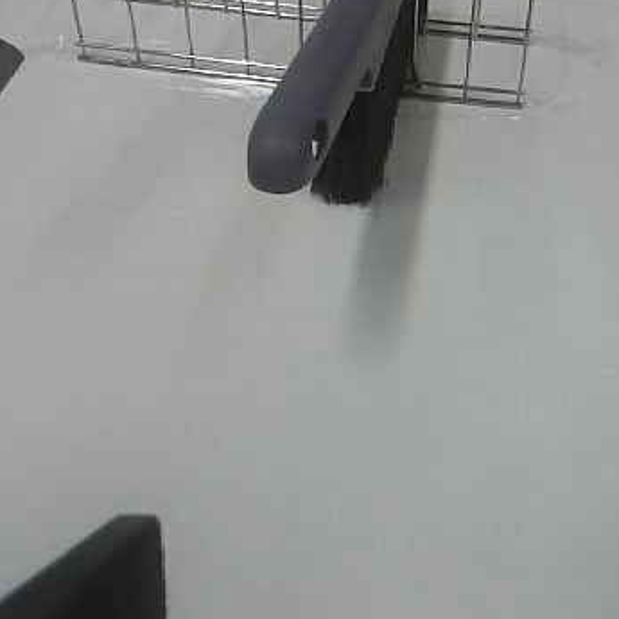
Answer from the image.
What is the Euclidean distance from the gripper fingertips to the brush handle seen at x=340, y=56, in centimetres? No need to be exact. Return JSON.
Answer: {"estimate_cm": 33}
